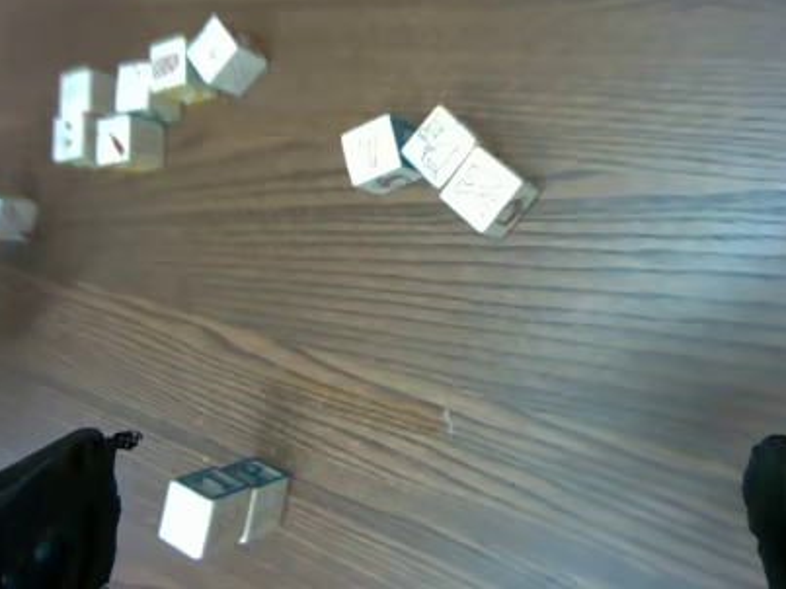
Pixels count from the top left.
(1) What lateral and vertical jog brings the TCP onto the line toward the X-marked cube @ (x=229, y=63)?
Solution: Left: 13 cm and up: 1 cm
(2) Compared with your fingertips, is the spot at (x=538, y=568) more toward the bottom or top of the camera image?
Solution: Bottom
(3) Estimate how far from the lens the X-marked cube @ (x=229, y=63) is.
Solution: 38 cm
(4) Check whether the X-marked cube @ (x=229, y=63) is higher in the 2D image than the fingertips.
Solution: Yes
